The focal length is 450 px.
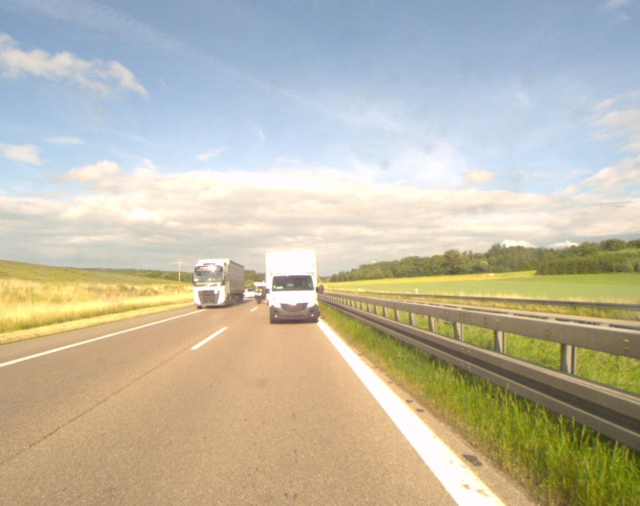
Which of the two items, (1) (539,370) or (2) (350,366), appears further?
(2) (350,366)

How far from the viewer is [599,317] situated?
2390 cm

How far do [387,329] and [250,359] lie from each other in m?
3.18

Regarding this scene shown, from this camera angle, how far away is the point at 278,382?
7609 millimetres

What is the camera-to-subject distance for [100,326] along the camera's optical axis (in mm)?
20869

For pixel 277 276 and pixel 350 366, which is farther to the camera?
pixel 277 276

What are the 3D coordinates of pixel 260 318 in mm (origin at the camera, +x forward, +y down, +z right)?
(22516, 3356, -3117)

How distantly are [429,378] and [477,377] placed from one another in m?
1.42

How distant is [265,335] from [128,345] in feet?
14.5

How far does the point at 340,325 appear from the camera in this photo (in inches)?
655

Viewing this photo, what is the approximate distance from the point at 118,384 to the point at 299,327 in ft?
33.6

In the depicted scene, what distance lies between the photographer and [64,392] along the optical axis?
7029 millimetres

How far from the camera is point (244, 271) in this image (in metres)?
49.2

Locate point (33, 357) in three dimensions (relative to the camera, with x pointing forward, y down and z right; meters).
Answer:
(11.29, 2.78, -7.72)

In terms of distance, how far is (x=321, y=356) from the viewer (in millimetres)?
10359

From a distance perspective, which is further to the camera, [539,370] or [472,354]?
[472,354]

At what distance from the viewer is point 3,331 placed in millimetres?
18381

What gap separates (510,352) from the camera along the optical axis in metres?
6.00

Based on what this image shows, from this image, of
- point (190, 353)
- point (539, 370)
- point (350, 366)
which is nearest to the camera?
point (539, 370)

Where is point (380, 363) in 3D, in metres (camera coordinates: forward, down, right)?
(8.99, 2.23, 1.18)

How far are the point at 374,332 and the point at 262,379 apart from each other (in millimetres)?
4760

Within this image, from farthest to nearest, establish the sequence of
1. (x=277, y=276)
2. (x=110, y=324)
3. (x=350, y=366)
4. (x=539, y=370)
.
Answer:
1. (x=110, y=324)
2. (x=277, y=276)
3. (x=350, y=366)
4. (x=539, y=370)

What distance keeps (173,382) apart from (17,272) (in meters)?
79.7
